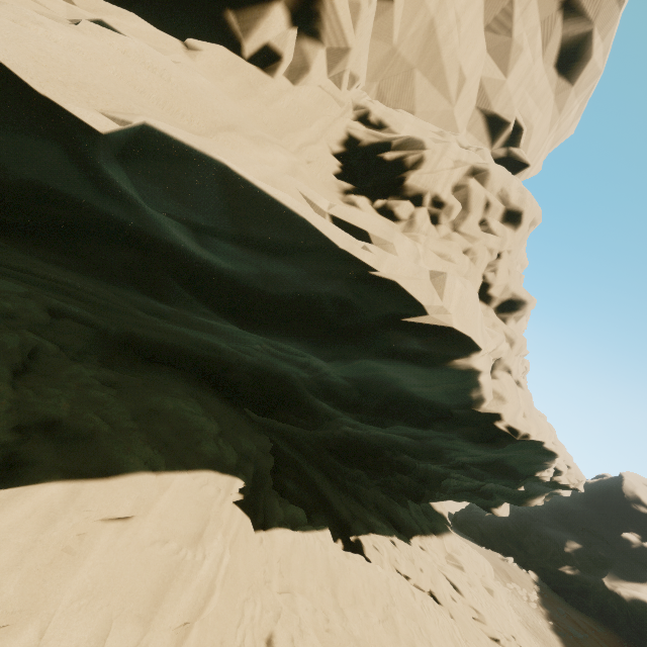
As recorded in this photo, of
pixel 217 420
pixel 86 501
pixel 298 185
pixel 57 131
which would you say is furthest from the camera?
pixel 217 420

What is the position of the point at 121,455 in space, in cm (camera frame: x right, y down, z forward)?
(-405, 265, 649)

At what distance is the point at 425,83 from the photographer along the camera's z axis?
46.3ft

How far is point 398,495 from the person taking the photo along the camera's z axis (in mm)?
18859

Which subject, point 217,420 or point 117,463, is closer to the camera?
point 117,463

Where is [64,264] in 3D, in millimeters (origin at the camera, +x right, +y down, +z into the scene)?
(-3548, -809, 4426)

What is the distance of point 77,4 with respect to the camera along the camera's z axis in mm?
4965

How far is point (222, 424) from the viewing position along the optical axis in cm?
1062

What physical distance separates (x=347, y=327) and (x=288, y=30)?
706cm

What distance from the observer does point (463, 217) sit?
340 inches

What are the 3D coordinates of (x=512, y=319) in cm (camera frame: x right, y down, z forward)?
(539, -10, 925)

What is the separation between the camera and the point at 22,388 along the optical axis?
710 cm

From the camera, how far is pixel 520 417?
934 centimetres

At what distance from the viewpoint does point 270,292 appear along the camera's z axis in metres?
4.92

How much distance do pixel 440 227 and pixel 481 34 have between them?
1355 cm

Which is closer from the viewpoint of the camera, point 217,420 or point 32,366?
point 32,366

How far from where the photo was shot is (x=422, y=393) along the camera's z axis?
9.13 meters

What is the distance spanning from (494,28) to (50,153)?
20694mm

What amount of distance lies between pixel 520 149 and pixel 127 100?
22.2 meters

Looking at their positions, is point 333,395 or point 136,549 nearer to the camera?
point 136,549

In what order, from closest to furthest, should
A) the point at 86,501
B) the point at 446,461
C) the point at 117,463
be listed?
1. the point at 86,501
2. the point at 117,463
3. the point at 446,461

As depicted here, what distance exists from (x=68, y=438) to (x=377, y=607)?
914 centimetres

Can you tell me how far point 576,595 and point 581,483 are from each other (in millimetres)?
34867
